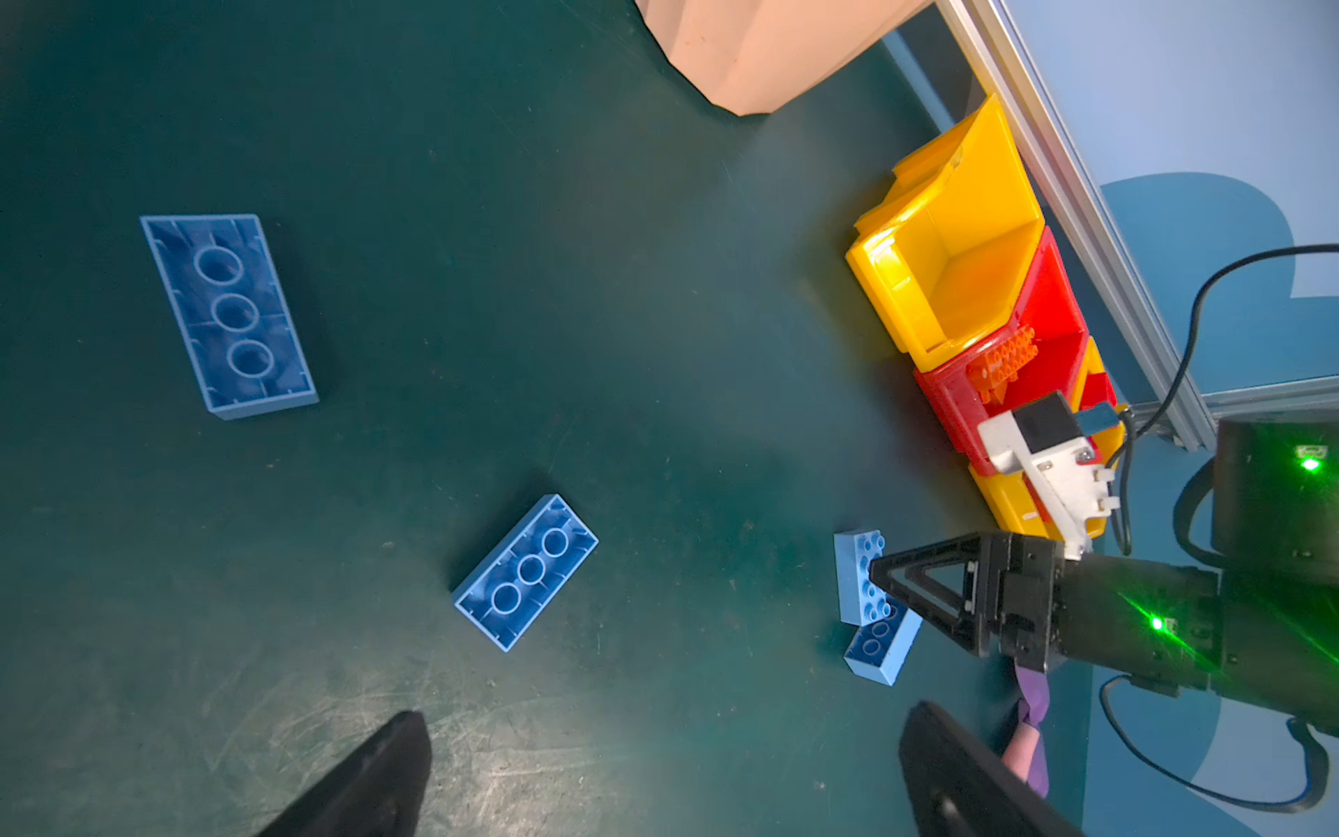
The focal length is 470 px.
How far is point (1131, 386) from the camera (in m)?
0.685
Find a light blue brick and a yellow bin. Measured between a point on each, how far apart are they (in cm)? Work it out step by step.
Light blue brick: at (862, 602), depth ≈ 34.7 cm
Yellow bin: at (946, 245), depth ≈ 46.5 cm
Offset in the image plane ≈ 32.8 cm
Depth offset = 46.5 - 34.7 = 11.8 cm
Distance = √(offset in the image plane² + depth offset²) = √(32.8² + 11.8²) = 34.9 cm
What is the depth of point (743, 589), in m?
0.313
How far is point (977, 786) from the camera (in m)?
0.070
